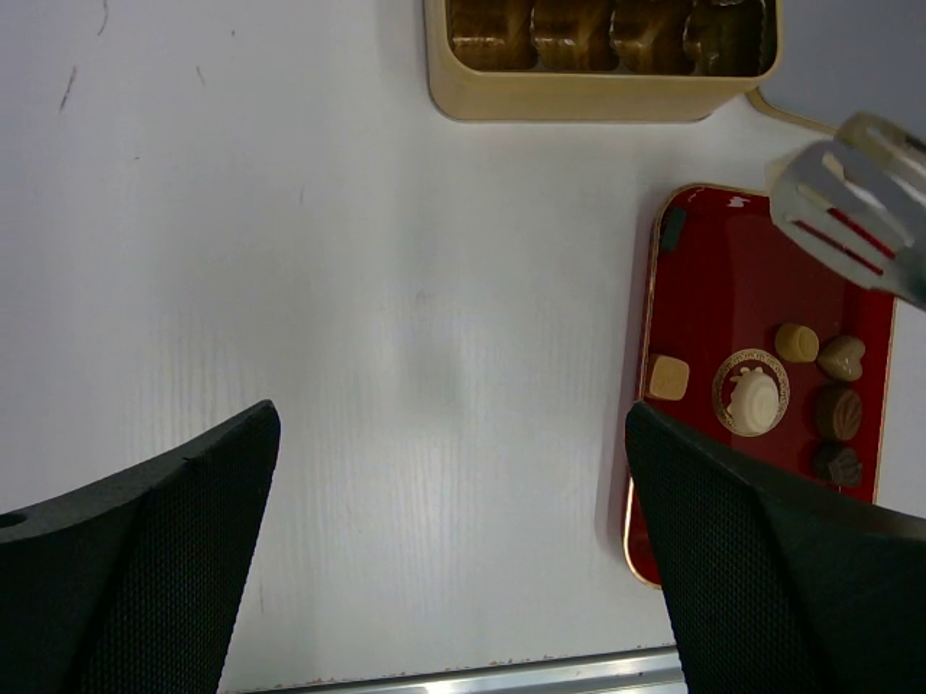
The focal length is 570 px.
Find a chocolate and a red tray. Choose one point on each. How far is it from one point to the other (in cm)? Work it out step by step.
Chocolate: pixel (837, 404), depth ≈ 35.1 cm
Red tray: pixel (734, 281), depth ≈ 35.2 cm
Offset across the image ≈ 10.0 cm
Depth offset = 35.2 − 35.1 = 0.1 cm
Distance = √(offset across the image² + depth offset²) = √(10.0² + 0.1²) = 10.0 cm
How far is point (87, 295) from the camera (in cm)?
29.0
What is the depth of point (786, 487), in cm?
8.9
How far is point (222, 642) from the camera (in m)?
0.11
